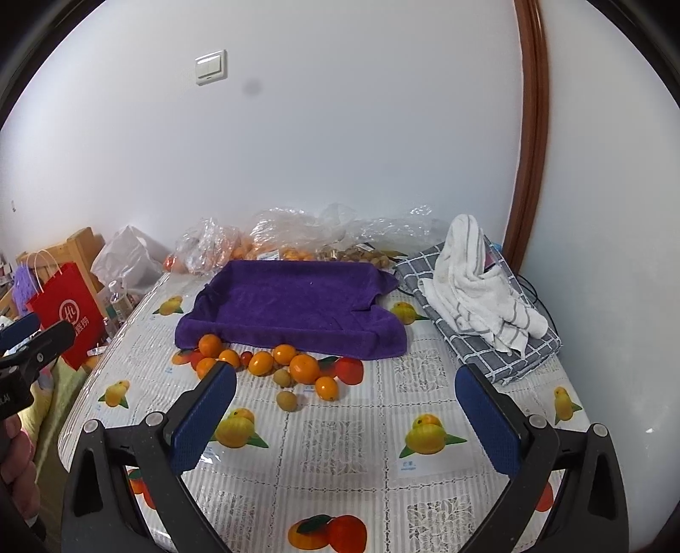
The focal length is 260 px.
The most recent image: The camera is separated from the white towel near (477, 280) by 39 centimetres.
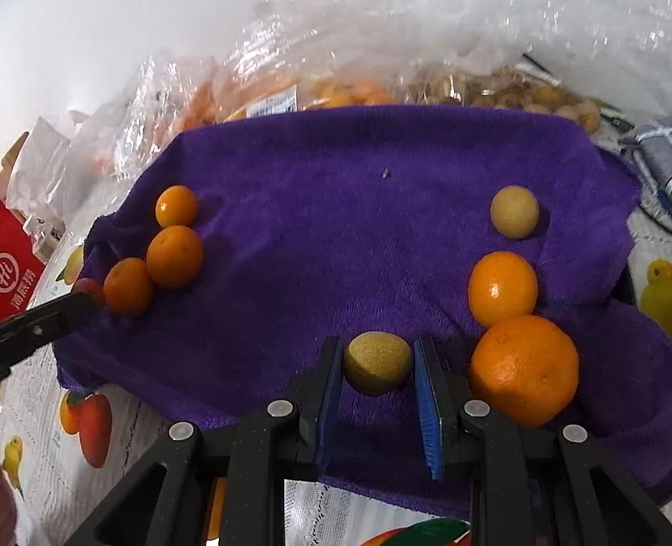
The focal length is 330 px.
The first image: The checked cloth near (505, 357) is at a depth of 35 centimetres.
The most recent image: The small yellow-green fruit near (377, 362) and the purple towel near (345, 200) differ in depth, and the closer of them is the small yellow-green fruit.
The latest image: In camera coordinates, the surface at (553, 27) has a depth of 12 centimetres.
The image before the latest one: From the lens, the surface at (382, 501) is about 21 centimetres away.
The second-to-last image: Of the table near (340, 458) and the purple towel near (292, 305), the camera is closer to the table.
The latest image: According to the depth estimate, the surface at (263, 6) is 23 centimetres from the camera.
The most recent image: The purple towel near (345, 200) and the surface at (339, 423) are 13 centimetres apart.
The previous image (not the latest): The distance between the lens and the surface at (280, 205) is 62 centimetres.
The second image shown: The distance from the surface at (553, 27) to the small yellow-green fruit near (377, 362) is 22 centimetres.
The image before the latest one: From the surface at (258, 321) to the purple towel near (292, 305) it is 7 centimetres.
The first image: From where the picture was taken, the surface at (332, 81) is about 45 centimetres away.
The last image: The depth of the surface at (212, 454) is 7 centimetres.
